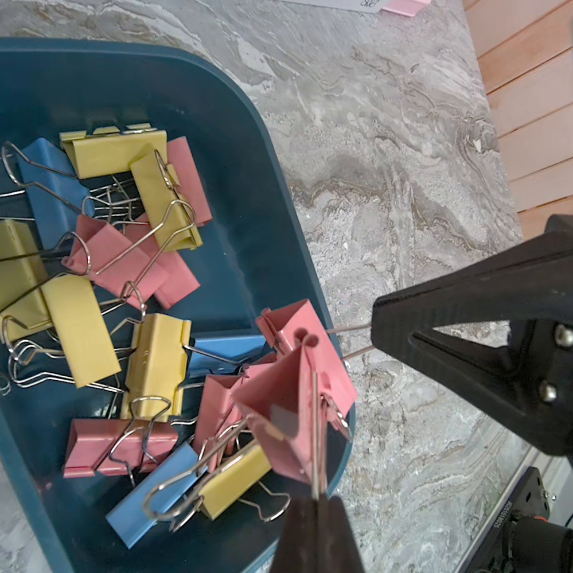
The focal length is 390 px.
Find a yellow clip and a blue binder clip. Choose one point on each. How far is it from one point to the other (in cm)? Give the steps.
Yellow clip: pixel (162, 334), depth ≈ 20.8 cm
Blue binder clip: pixel (131, 525), depth ≈ 19.8 cm
Difference across the image ≈ 9.1 cm
Depth difference = 20.8 − 19.8 = 1.0 cm
Distance = √(difference across the image² + depth difference²) = √(9.1² + 1.0²) = 9.2 cm
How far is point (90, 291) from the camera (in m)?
0.193
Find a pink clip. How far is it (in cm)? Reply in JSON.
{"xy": [181, 159], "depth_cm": 23.6}
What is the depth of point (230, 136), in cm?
22.8
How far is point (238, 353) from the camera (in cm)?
24.8
